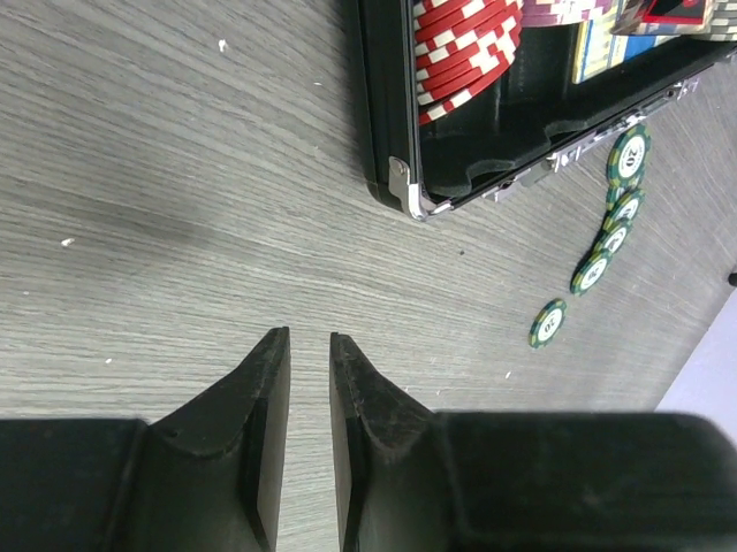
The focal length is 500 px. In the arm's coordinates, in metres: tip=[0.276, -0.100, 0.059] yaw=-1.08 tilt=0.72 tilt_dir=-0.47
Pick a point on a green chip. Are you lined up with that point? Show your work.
Green chip: at (551, 316)
Spot straight below the gripper: (232, 279)
Offset right in the image ≈ 0.244 m
Offset up in the image ≈ -0.103 m
Image right, in the arm's axes = (cos(yaw), sin(yaw)) = (cos(-1.08), sin(-1.08)) = (0.471, -0.882)
Image up, in the arm's axes = (-sin(yaw), cos(yaw)) = (0.882, 0.471)
Move = offset right * image right + offset up * image up = 0.244 * (0.471, -0.882) + (-0.103) * (0.882, 0.471) = (0.024, -0.264) m
Goal = tip + move = (0.276, -0.100) + (0.024, -0.264) = (0.300, -0.364) m
Distance to move = sqrt(0.024^2 + (-0.264)^2) = 0.265 m
Lined up (within 0.02 m)? 0.265 >= 0.02, so no
